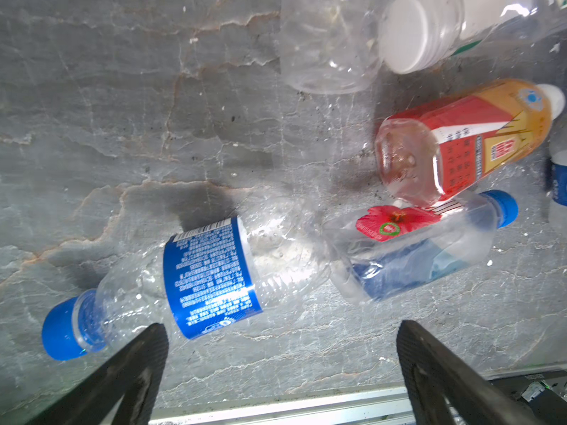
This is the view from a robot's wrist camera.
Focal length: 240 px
Camera distance of pixel (403, 234)? (in millimetres) A rough figure will do.
Depth: 153 millimeters.
For the log: distance between the worktop near (54, 110) and pixel (157, 159)? (in millimetres) A rough figure will do.
About 53 millimeters.
I need to know which of pixel (477, 55) and the worktop near (54, 110) is farther from the camera.
The more distant is pixel (477, 55).
what is distance between pixel (403, 234) and pixel (362, 68)
(in millimetres) A rough figure will do.
Estimated: 112 millimeters.
I need to know which is nearer the camera, pixel (362, 68) or pixel (500, 327).
Pixel (362, 68) is closer to the camera.
